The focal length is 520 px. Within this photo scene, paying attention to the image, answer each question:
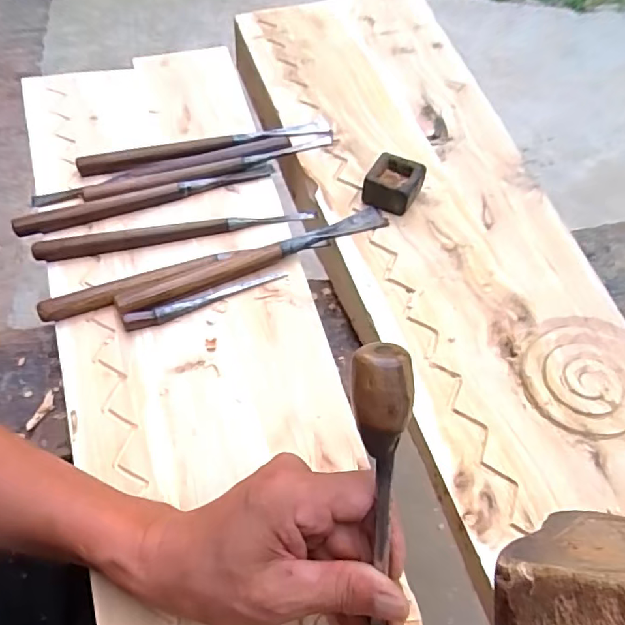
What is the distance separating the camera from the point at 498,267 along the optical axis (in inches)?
18.62

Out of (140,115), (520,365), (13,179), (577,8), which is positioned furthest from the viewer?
(577,8)

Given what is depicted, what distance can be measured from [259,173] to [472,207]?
0.215 metres

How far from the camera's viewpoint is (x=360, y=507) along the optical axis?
0.820ft

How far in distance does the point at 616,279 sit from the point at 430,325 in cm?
25.7

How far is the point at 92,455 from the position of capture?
357 mm

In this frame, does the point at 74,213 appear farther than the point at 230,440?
Yes

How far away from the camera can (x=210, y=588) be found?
0.801 ft

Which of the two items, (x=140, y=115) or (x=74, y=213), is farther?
(x=140, y=115)

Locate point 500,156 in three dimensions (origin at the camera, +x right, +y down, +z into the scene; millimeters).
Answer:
(191, -158, 555)

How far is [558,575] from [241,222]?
429 mm

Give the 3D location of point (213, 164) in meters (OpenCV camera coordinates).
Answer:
(-0.101, -0.148, 0.536)

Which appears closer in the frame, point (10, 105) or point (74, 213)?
point (74, 213)

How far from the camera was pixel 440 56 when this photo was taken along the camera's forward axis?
690 millimetres

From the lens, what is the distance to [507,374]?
40.9cm

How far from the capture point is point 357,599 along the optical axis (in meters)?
0.245

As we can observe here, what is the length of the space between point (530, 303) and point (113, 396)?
0.347 meters

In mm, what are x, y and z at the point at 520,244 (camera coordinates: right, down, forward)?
(188, -60, 488)

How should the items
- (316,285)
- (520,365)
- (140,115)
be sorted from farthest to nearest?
(140,115) > (316,285) > (520,365)

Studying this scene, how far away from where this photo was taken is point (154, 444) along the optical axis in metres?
0.364

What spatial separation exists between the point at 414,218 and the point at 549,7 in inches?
85.18

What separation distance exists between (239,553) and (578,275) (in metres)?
0.379

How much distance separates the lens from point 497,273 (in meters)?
0.470
